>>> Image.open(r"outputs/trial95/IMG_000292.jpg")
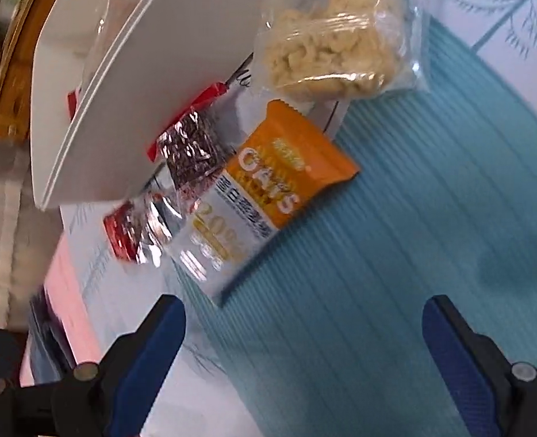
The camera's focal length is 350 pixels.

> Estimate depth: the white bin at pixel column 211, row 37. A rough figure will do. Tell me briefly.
The depth is 18 centimetres.
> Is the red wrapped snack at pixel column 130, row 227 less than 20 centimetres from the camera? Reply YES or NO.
NO.
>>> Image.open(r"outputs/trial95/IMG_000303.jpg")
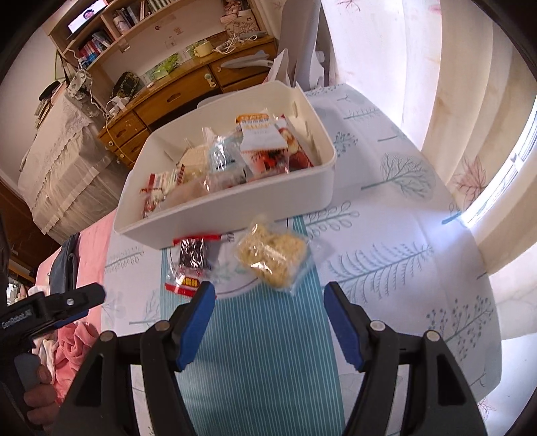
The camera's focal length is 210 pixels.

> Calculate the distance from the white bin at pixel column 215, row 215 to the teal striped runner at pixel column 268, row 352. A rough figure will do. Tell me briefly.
That's roughly 17 centimetres.
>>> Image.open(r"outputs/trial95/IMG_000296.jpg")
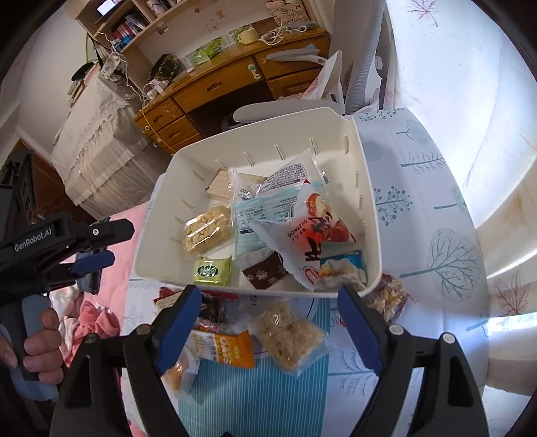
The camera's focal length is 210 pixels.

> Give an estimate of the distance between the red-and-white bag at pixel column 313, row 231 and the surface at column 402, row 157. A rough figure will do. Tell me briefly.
I get 22 centimetres.
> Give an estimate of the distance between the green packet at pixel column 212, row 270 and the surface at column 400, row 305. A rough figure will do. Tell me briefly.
Around 25 centimetres, point to point.
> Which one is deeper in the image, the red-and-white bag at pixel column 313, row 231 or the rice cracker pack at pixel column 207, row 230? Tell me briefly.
The rice cracker pack is further.
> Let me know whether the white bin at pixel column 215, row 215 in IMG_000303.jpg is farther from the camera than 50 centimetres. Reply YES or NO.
NO.
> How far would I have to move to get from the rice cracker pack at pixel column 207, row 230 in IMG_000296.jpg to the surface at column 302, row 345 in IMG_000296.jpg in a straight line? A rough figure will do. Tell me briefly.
Around 21 centimetres, point to point.
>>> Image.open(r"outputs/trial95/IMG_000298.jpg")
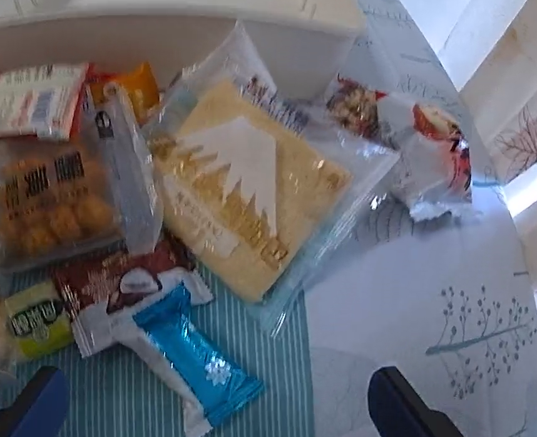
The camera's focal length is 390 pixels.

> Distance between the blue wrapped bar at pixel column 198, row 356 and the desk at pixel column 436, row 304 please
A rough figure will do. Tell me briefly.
Straight line: 18 centimetres.
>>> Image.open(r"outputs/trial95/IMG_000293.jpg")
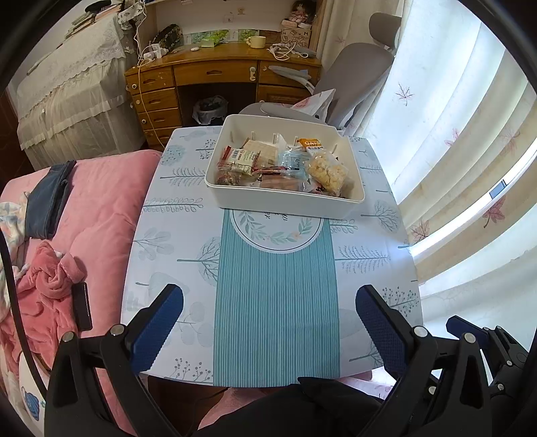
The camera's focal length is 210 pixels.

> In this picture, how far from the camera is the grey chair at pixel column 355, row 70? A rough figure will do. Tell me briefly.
I'd estimate 57 centimetres.
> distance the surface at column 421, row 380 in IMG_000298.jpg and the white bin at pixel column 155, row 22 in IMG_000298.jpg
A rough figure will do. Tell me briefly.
Around 30 centimetres.
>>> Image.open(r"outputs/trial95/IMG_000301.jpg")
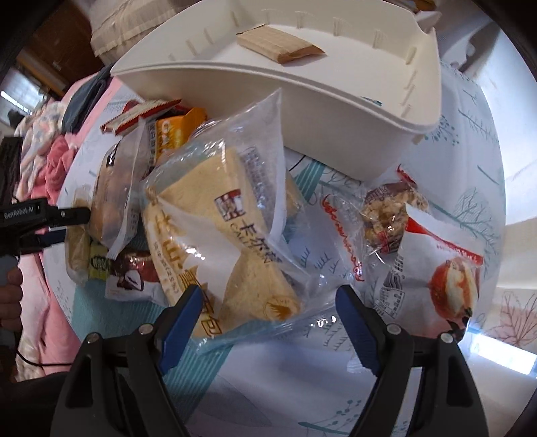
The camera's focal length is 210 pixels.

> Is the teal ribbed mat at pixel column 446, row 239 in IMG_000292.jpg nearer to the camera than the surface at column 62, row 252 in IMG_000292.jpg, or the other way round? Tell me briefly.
The teal ribbed mat at pixel column 446, row 239 in IMG_000292.jpg is closest.
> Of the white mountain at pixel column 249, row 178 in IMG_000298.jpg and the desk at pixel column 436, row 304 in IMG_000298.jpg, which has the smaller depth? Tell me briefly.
The white mountain sits closer.
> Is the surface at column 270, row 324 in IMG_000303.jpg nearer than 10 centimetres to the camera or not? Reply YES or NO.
NO.
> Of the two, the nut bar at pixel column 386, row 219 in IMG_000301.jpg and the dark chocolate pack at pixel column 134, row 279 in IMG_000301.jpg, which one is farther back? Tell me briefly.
It would be the dark chocolate pack.
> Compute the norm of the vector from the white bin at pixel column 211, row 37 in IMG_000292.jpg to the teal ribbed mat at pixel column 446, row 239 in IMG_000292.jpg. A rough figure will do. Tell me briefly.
About 17 centimetres, straight-line.
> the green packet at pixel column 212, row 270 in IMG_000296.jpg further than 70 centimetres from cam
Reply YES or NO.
NO.
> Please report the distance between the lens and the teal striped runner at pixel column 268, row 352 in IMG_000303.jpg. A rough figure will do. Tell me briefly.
It's about 20 centimetres away.
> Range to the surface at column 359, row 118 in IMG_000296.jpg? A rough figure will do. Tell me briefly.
The surface at column 359, row 118 in IMG_000296.jpg sits about 33 centimetres away.
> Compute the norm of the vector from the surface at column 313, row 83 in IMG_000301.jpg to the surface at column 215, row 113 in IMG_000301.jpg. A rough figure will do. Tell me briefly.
Best guess: 12 centimetres.
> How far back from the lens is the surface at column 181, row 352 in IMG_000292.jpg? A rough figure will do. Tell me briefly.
Maybe 25 centimetres.
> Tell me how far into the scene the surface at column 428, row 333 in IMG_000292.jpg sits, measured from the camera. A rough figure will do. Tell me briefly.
I'd estimate 10 centimetres.
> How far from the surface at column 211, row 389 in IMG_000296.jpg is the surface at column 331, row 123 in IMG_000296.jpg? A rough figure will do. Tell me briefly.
They're about 43 centimetres apart.
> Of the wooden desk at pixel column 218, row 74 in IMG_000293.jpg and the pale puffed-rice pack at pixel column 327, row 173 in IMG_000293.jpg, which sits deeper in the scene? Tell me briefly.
It's the wooden desk.
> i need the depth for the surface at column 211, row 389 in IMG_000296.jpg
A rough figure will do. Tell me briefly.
23 centimetres from the camera.
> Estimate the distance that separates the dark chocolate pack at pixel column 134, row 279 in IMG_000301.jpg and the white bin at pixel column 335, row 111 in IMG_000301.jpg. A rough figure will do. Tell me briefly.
They're about 20 centimetres apart.
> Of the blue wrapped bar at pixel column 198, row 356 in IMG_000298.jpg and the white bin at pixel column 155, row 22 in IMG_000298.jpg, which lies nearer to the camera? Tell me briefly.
The blue wrapped bar is nearer.
